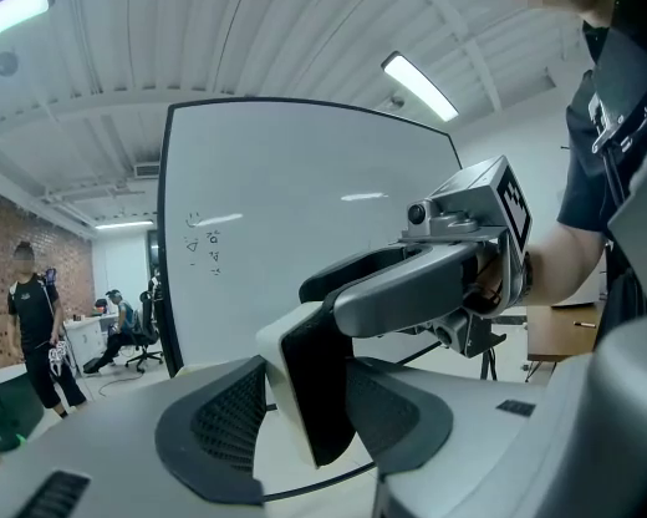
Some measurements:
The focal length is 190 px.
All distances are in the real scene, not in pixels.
[request] What is the direct line distance between the spot at pixel column 403, row 168 and the spot at pixel column 315, row 157? Roughly is fine.
[reply] Around 13 in.
[request] i need the depth for the spot at pixel column 392, row 250
Roughly is fine.
[reply] About 6 in from the camera.
[request] Camera-to-spot at pixel column 403, row 168 range? Roughly is fine.
[reply] Around 25 in.
[request] The spot at pixel column 315, row 157 and the spot at pixel column 290, row 380: which of them is farther from the lens?
[reply] The spot at pixel column 315, row 157 is further away.
[request] Tell me which of the spot at pixel column 398, row 275 and the spot at pixel column 347, row 214 is more distant from the lens.
[reply] The spot at pixel column 347, row 214.
[request] Give me the range from the camera to the spot at pixel column 144, row 203. Roughly is fine.
[reply] About 104 in.
[request] Quick check: how far is the spot at pixel column 144, row 203 from the spot at pixel column 290, row 380? Roughly is fine.
[reply] I get 173 in.
